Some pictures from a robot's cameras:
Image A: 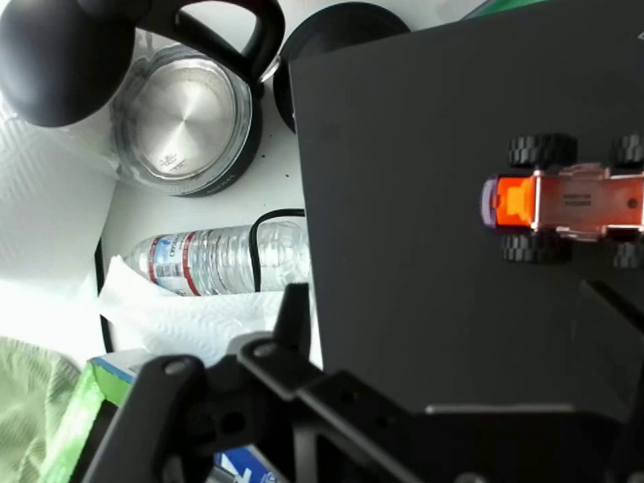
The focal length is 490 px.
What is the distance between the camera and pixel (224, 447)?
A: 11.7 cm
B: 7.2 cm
A
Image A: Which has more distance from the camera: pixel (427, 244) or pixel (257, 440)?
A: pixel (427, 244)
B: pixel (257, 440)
A
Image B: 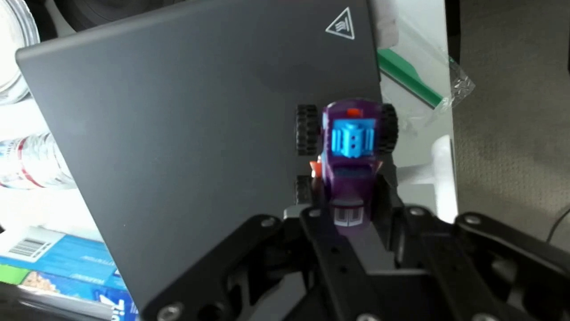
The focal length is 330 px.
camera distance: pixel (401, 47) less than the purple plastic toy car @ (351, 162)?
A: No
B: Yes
A
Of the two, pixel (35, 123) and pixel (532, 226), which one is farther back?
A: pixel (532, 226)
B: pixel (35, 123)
A
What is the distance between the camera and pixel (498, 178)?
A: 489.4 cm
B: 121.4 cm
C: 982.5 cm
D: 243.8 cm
B
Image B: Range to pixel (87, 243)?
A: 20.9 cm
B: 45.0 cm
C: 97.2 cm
B
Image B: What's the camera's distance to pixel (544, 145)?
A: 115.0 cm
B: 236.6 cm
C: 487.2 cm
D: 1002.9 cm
A
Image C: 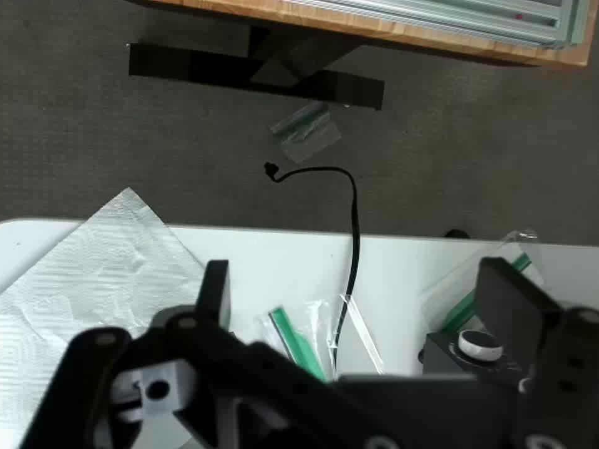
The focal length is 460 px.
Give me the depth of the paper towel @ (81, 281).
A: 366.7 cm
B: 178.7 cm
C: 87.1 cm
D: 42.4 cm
D
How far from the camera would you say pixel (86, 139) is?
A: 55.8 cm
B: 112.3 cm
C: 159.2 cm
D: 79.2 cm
B
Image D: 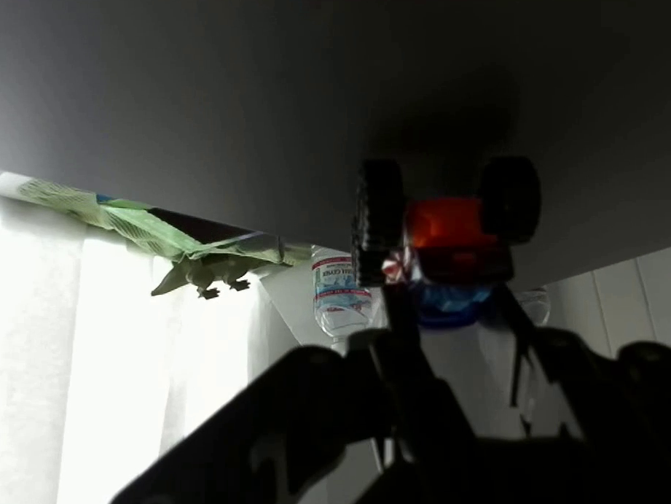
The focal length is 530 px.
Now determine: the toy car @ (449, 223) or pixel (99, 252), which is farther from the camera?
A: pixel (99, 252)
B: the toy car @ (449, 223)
A
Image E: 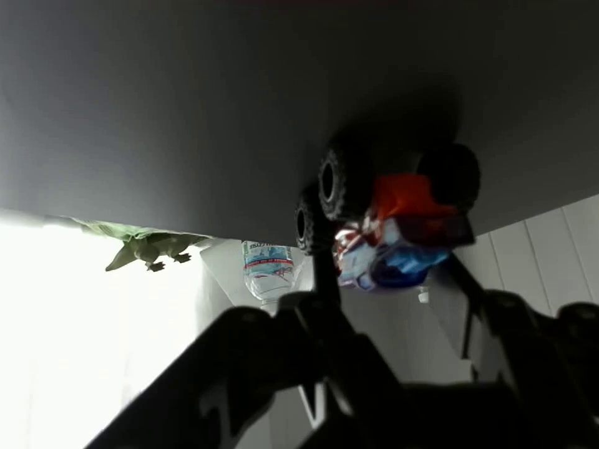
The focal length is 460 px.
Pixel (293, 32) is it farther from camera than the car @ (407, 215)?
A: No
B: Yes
A
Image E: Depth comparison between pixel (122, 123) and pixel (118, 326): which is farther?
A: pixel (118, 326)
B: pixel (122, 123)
A
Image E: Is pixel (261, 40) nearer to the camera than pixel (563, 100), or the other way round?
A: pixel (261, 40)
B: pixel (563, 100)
A
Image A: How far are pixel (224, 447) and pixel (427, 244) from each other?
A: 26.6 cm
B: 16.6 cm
B
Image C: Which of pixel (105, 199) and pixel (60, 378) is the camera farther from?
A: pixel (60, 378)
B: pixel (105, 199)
B
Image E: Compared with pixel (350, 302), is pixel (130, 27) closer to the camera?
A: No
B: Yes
B
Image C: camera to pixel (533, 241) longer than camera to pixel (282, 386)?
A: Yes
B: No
A
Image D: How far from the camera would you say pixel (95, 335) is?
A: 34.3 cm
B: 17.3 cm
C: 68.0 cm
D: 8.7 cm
C
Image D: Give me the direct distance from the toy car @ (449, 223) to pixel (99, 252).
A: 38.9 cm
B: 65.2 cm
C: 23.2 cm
B
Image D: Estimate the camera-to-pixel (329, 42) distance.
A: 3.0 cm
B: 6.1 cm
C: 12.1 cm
C
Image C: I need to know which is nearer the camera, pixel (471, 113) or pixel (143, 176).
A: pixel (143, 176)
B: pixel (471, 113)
A
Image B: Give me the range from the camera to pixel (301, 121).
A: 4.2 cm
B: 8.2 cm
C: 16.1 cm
C
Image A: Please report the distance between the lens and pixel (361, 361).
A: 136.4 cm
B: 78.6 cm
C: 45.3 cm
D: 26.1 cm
D
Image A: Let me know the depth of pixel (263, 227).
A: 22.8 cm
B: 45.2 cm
B
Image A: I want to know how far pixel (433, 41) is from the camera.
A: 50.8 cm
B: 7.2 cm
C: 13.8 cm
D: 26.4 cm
D
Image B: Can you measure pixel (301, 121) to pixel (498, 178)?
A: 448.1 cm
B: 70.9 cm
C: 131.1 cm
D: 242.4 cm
C
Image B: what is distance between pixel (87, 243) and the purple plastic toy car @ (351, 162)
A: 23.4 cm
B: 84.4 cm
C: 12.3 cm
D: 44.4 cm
D
